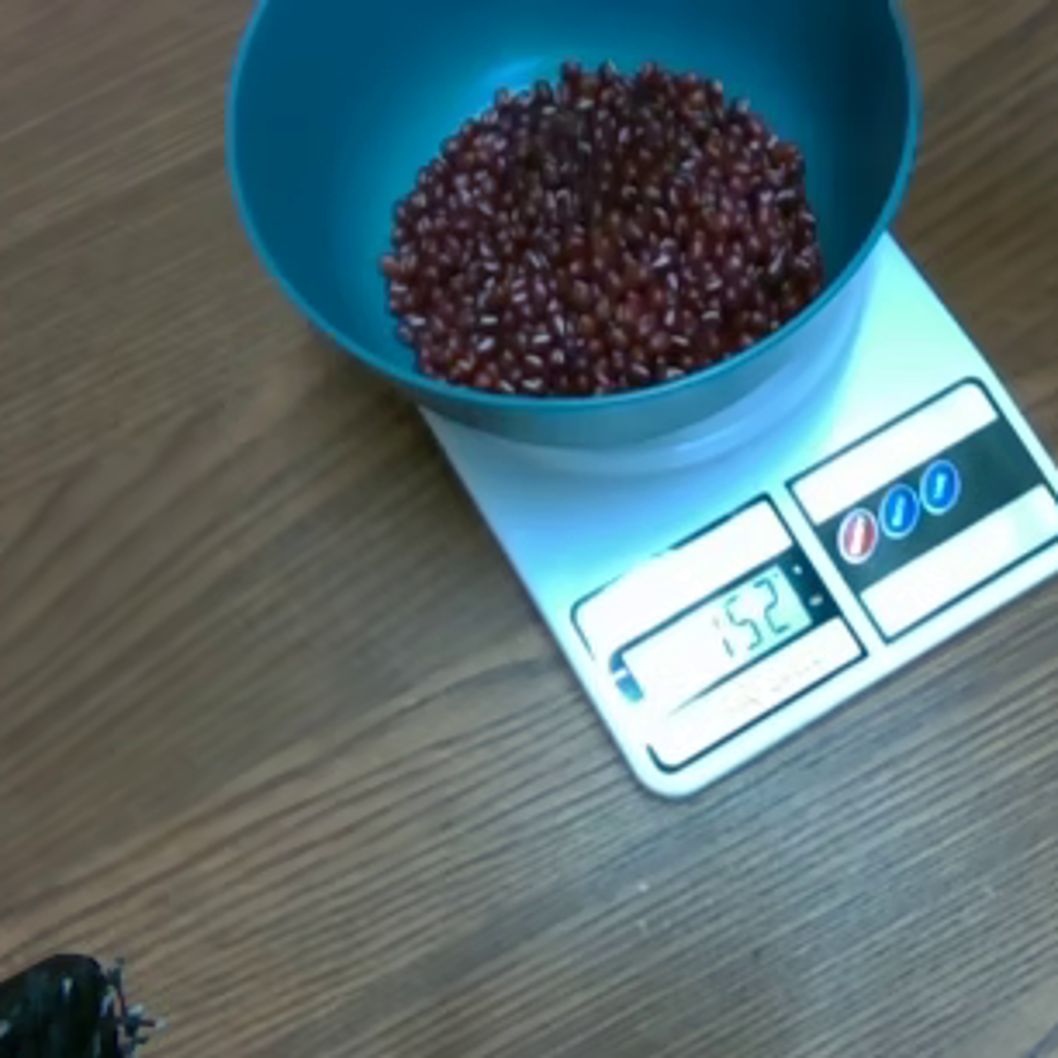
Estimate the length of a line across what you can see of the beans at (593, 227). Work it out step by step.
Actual size ≈ 12.2 cm
Edges: (386, 279), (799, 176)
Size in pixels = √((799 - 386)² + (279 - 176)²) = 426 px
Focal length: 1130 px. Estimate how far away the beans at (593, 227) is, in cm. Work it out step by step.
Distance = focal length · actual size / size in pixels = 1130 · 12.2 / 426 = 32.4 cm
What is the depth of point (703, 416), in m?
0.286
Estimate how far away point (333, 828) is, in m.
0.327
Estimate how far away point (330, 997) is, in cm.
31.5
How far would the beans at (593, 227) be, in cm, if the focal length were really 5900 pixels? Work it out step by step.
Distance = focal length · actual size / size in pixels = 5900 · 12.2 / 426 = 169.0 cm
